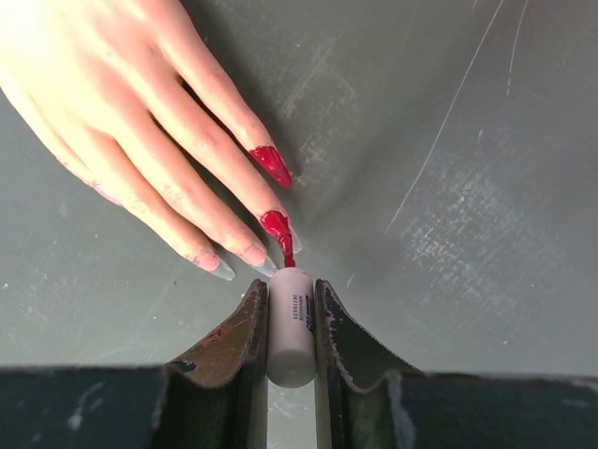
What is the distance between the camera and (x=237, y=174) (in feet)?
0.52

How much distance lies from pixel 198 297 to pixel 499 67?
0.557ft

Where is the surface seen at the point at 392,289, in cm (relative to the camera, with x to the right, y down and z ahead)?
(4.4, 3.0, 18.7)

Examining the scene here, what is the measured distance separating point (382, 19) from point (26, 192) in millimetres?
190

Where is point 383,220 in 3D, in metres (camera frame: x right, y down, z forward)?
(0.037, -0.002, 0.178)

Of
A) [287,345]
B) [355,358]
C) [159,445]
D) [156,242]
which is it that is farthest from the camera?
[156,242]

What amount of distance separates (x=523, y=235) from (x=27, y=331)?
27.2cm

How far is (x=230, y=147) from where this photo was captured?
0.515 ft

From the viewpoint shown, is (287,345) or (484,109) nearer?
(287,345)

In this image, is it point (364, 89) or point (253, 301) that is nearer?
point (253, 301)

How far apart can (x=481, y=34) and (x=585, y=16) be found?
35 millimetres

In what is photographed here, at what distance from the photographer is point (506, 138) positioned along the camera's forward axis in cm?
15.8

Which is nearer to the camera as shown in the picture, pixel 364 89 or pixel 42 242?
pixel 364 89

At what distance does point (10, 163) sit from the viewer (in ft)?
0.67

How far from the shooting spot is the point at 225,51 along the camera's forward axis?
0.17m

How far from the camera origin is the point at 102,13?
135mm

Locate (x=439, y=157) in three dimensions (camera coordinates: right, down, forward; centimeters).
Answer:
(5.8, -2.7, 16.5)

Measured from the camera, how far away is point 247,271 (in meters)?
0.20

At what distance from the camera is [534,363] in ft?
0.61

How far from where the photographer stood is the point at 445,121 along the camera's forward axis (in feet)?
0.53

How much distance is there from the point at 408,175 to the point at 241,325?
104mm

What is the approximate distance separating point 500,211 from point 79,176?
185mm

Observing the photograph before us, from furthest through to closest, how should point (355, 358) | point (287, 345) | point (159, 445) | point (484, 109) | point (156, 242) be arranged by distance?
point (156, 242)
point (484, 109)
point (287, 345)
point (355, 358)
point (159, 445)
